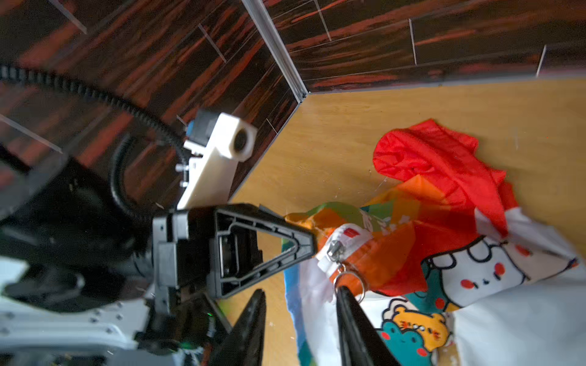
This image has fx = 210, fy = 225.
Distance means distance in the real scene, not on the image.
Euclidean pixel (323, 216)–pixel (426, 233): 4.3 in
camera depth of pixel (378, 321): 10.6 in
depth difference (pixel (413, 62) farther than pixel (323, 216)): 14.1 in
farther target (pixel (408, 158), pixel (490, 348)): pixel (408, 158)
